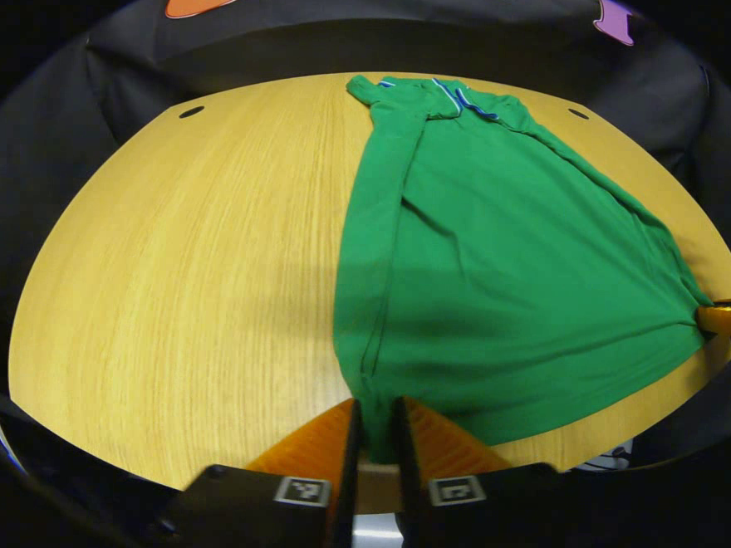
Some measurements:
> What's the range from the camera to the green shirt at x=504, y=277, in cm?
About 15.8 cm
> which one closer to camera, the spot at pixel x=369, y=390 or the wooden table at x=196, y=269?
The spot at pixel x=369, y=390
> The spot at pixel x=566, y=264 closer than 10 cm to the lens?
No
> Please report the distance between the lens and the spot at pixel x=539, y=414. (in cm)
About 11.2 cm
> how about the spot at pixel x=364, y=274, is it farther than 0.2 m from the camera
No
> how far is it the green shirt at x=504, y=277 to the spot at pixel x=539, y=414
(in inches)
About 4.1 in
